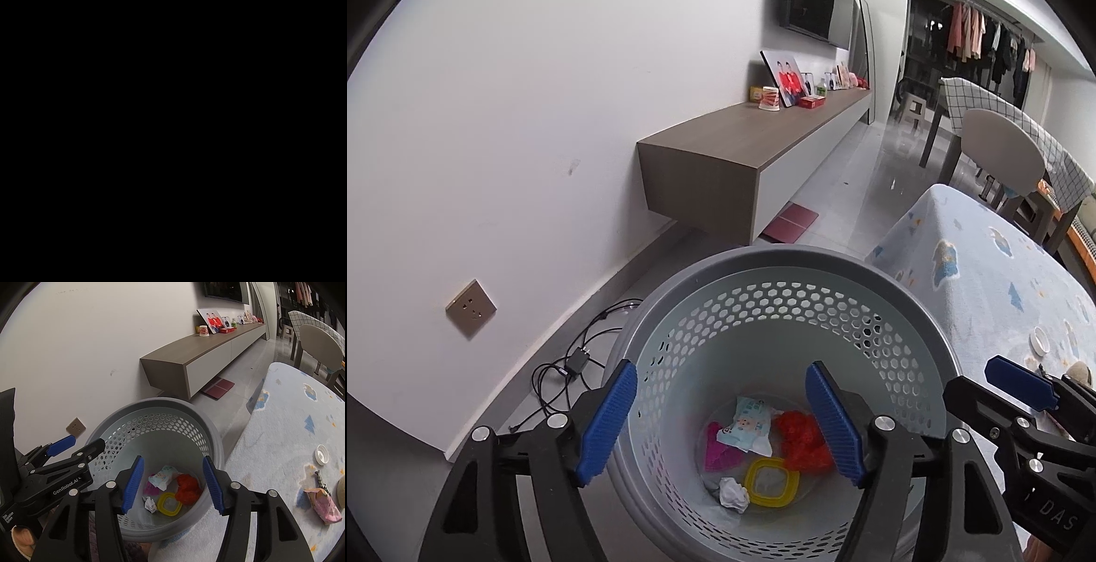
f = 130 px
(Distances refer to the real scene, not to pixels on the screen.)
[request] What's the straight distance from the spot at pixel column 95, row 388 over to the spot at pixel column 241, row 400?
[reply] approximately 91 cm
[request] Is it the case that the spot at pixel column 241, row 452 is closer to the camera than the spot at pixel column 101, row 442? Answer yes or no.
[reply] no
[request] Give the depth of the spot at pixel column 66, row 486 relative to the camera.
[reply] approximately 8 cm
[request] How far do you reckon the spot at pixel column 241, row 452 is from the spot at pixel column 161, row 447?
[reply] approximately 23 cm
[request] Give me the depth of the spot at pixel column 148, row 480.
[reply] approximately 37 cm
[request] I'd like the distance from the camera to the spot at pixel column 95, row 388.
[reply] approximately 56 cm
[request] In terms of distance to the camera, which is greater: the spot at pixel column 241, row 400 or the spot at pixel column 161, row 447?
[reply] the spot at pixel column 241, row 400
